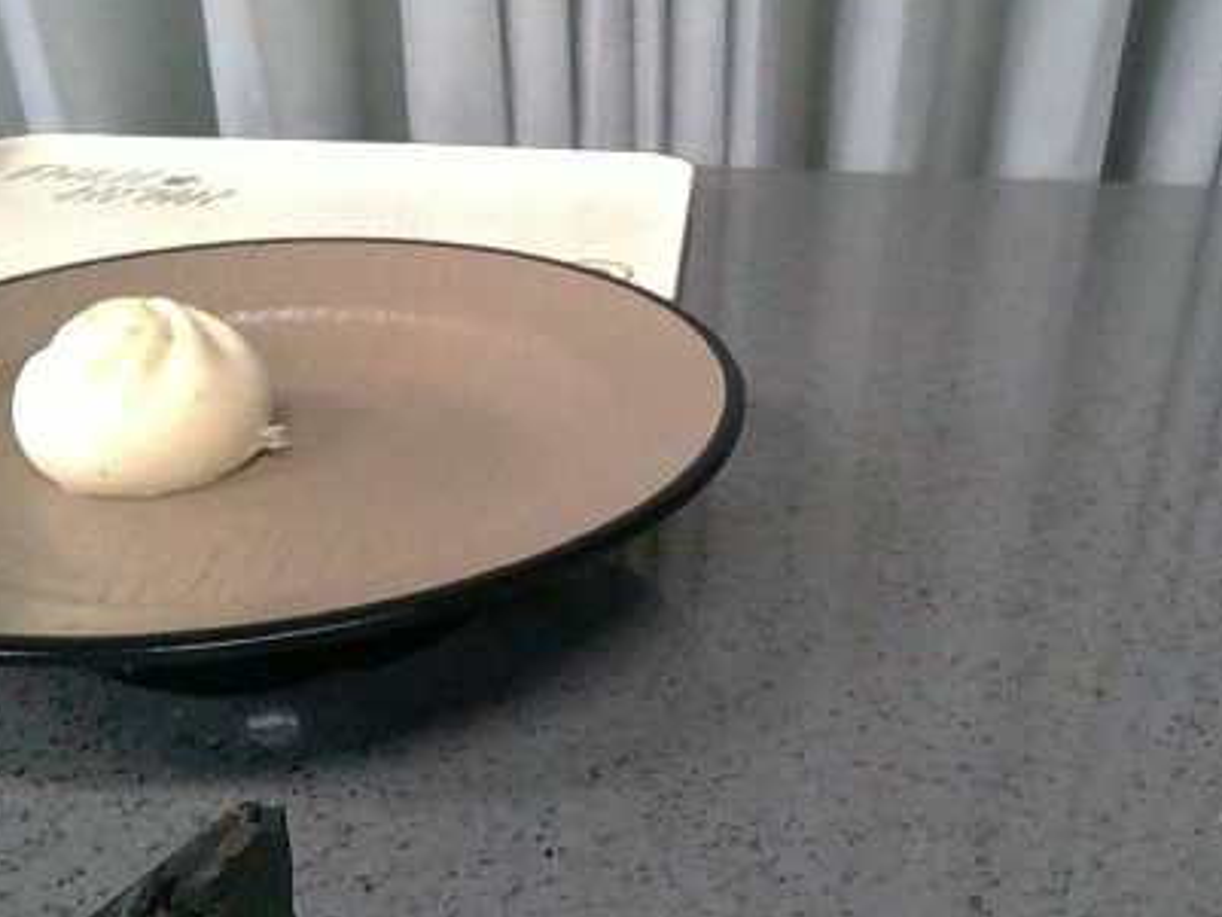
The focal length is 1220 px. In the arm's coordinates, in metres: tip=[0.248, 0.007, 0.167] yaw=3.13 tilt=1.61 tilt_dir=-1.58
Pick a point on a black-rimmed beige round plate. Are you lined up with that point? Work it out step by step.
Black-rimmed beige round plate: pixel (449, 434)
Where the gripper would land if lowered straight down: below the image
Error right in the image ≈ -0.065 m
Error up in the image ≈ 0.217 m
Image right, in the arm's axes = (cos(yaw), sin(yaw)) = (cos(3.13), sin(3.13)) = (-1.000, 0.012)
Image up, in the arm's axes = (-sin(yaw), cos(yaw)) = (-0.012, -1.000)
Move = error right · image right + error up · image up = -0.065 · (-1.000, 0.012) + 0.217 · (-0.012, -1.000) = (0.062, -0.218) m
New position = tip + move = (0.248, 0.007) + (0.062, -0.218) = (0.310, -0.211) m
Distance to move = √(0.062² + (-0.218)²) = 0.227 m
Lined up (within 0.02 m)? 0.227 ≥ 0.02, so no
